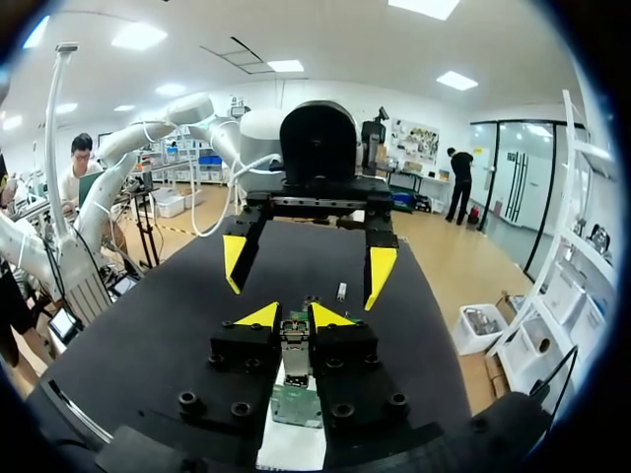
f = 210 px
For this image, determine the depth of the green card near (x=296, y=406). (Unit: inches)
Roughly 4.6 inches from the viewpoint.
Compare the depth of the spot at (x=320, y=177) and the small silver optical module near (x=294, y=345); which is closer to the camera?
The small silver optical module near (x=294, y=345), I think.
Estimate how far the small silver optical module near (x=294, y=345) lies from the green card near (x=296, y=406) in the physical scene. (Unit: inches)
It comes to 3.4 inches.
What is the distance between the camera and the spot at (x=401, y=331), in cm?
About 31.6 centimeters.
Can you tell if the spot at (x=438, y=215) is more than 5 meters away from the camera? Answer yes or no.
No
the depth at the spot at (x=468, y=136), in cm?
It's roughly 329.7 centimeters from the lens.
